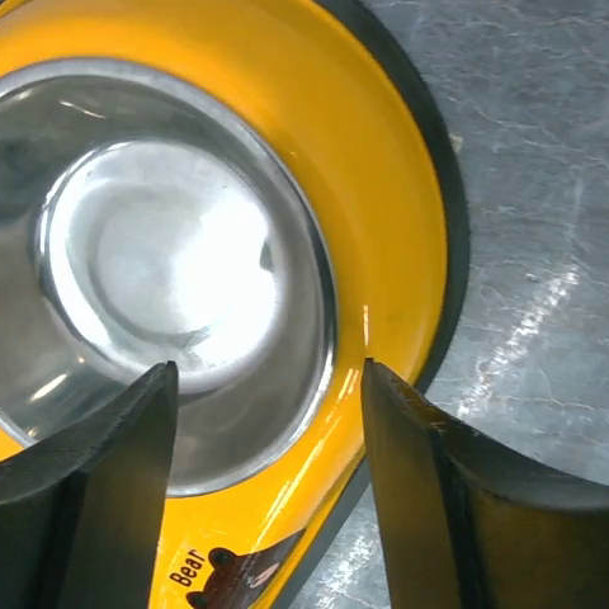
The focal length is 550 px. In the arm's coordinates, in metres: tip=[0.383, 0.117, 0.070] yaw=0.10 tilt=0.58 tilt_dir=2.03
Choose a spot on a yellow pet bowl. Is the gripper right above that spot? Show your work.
Yellow pet bowl: pixel (268, 368)
Going straight down, the gripper lands at: (284, 346)
Gap right in the picture ≈ -0.006 m
Gap up in the picture ≈ -0.009 m
Picture right, in the arm's axes = (cos(yaw), sin(yaw)) = (cos(0.10), sin(0.10)) = (0.995, 0.100)
Picture up, in the arm's axes = (-sin(yaw), cos(yaw)) = (-0.100, 0.995)
Move = gap right × picture right + gap up × picture up = -0.006 × (0.995, 0.100) + (-0.009) × (-0.100, 0.995) = (-0.005, -0.010) m
Target = tip + move = (0.383, 0.117) + (-0.005, -0.010) = (0.378, 0.107) m
Length of the move = √((-0.005)² + (-0.010)²) = 0.011 m
Lined up (within 0.02 m)? 0.011 < 0.02, so yes
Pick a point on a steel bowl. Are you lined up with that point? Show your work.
Steel bowl: pixel (123, 254)
Going straight down, the gripper lands at: (284, 346)
Gap right in the picture ≈ -0.063 m
Gap up in the picture ≈ 0.019 m
Picture right, in the arm's axes = (cos(yaw), sin(yaw)) = (cos(0.10), sin(0.10)) = (0.995, 0.100)
Picture up, in the arm's axes = (-sin(yaw), cos(yaw)) = (-0.100, 0.995)
Move = gap right × picture right + gap up × picture up = -0.063 × (0.995, 0.100) + 0.019 × (-0.100, 0.995) = (-0.065, 0.013) m
Target = tip + move = (0.383, 0.117) + (-0.065, 0.013) = (0.318, 0.130) m
Length of the move = √((-0.065)² + 0.013²) = 0.066 m
Lined up (within 0.02 m)? 0.066 ≥ 0.02, so no
